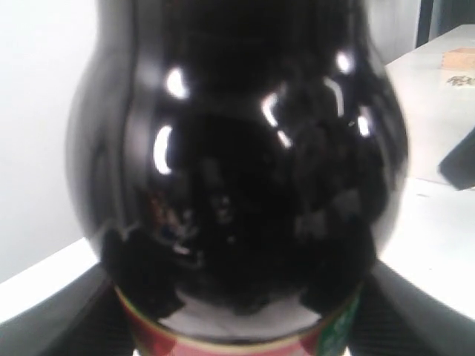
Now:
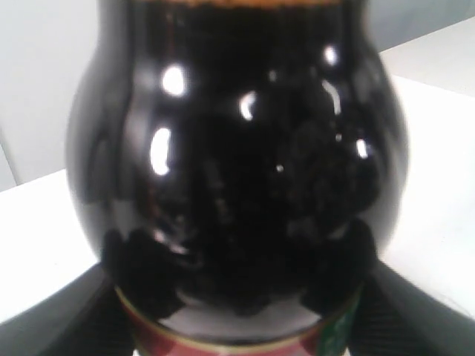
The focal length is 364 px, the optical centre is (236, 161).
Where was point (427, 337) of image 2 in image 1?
on the gripper
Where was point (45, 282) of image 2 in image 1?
out of view
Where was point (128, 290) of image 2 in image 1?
on the gripper
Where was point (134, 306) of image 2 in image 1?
on the gripper
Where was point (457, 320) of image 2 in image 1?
on the gripper
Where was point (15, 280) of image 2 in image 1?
out of view
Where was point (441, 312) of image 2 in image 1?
on the gripper
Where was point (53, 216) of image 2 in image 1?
out of view
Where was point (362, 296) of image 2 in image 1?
on the gripper
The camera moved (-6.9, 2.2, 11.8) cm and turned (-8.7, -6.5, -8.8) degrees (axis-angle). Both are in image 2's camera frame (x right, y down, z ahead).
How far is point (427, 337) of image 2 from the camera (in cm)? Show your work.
Same point in image 1: it moves with the camera, so can't triangulate
Depth ≈ 6.5 cm
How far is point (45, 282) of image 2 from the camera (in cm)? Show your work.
Same point in image 1: out of view, so can't triangulate
Depth ≈ 26.4 cm
